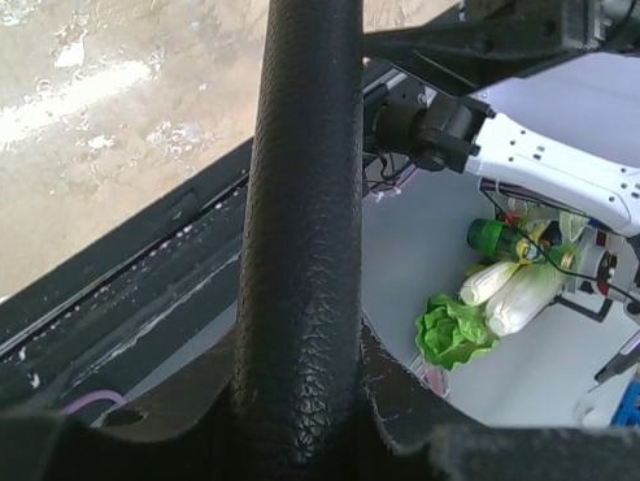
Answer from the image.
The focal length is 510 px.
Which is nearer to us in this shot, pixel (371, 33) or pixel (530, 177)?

Pixel (371, 33)

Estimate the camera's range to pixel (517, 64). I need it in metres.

Approximately 0.253 metres

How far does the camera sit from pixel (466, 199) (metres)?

Approximately 0.913 metres

